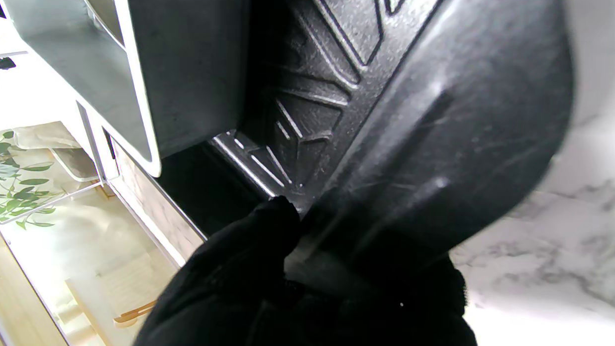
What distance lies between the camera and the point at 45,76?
56.5 centimetres

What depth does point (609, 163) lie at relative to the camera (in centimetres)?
8.8

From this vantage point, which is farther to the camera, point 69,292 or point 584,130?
point 69,292

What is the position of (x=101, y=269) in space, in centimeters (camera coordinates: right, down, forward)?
(-51.5, 23.9, 65.1)

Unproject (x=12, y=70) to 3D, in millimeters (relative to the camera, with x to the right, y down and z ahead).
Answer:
(-888, -308, 790)

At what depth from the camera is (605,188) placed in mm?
91

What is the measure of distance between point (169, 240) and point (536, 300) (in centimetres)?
49.3

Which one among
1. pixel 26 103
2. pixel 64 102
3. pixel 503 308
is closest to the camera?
pixel 503 308

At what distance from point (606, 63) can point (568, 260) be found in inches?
2.83

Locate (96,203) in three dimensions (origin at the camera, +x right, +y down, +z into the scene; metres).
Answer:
(-0.594, 0.087, 0.742)

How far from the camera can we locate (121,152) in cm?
43.1

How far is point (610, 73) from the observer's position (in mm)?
80

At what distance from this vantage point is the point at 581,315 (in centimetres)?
11.0

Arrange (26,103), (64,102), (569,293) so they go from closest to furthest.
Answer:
(569,293) < (64,102) < (26,103)

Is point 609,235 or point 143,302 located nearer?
point 609,235

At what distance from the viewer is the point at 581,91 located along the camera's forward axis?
85 millimetres

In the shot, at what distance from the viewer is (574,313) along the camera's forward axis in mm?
112

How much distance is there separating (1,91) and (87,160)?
1.020 ft

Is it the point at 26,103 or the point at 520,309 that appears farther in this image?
the point at 26,103

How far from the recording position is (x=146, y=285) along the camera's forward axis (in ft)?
2.22

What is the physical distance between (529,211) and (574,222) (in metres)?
0.01

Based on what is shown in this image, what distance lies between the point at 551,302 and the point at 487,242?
3.5cm
